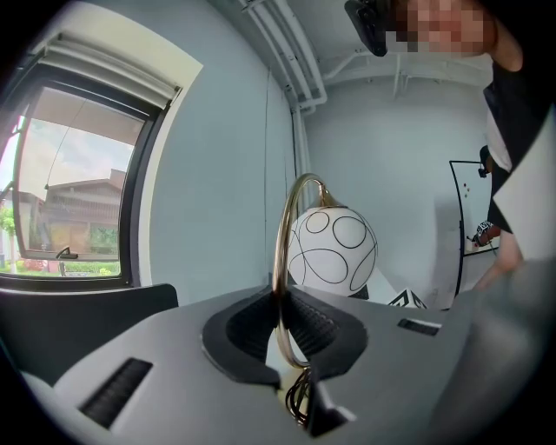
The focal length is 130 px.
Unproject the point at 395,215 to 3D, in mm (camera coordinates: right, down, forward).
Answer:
(1244, -68, 1112)

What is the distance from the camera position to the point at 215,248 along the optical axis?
1.312 feet

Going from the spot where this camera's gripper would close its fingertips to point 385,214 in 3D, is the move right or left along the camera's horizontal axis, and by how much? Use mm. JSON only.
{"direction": "right", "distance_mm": 1125}

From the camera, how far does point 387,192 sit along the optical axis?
115.2 centimetres

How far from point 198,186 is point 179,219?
0.116 m

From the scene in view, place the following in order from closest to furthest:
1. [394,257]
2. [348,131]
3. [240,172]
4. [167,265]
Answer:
[167,265] < [240,172] < [394,257] < [348,131]

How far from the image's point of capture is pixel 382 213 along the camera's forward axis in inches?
46.03

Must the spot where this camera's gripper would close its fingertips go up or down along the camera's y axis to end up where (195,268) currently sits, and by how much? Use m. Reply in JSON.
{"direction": "down", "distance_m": 0.079}

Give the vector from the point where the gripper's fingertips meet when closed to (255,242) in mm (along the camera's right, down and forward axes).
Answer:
(-111, 43, 493)

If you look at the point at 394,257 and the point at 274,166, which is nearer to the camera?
the point at 274,166

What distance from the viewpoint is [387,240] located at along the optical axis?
1.141 m

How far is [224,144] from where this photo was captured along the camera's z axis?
444 mm

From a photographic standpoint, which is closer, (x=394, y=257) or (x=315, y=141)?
(x=394, y=257)

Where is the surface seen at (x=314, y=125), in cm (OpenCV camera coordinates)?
(49.1, -128.8, 147.7)

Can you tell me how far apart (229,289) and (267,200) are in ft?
1.590

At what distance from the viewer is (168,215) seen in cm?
26.7

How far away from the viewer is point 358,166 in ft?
4.182

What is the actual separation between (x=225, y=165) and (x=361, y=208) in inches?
53.52

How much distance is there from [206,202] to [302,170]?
1.049m

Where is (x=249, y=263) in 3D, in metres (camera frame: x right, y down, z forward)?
(-0.123, 0.181, 0.552)

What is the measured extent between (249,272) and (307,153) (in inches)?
52.95

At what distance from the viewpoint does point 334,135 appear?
54.41 inches

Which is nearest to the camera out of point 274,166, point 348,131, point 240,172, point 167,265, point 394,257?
point 167,265

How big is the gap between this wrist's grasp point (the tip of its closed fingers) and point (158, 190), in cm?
34.5

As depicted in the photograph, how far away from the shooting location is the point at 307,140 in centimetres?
145.9

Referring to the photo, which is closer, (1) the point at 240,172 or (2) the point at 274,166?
(1) the point at 240,172

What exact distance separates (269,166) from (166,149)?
593 millimetres
